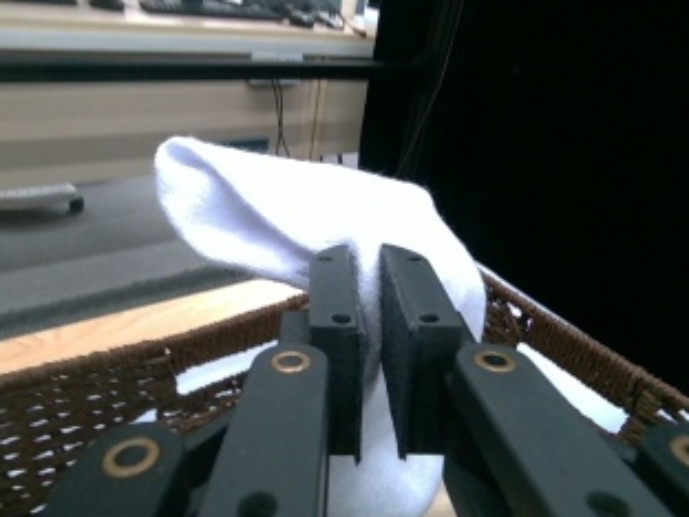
depth reading for the surface at (x=656, y=237) (metres) ... 1.19
the white sock at (x=290, y=215) depth (from camera) (metres) ... 0.11
the surface at (x=427, y=135) depth value (metres) ... 1.54
measured depth of the surface at (x=546, y=288) (metres) ... 1.47
the surface at (x=252, y=45) distance from lens (metres) ... 1.43
the surface at (x=345, y=233) z-depth (metres) ... 0.11
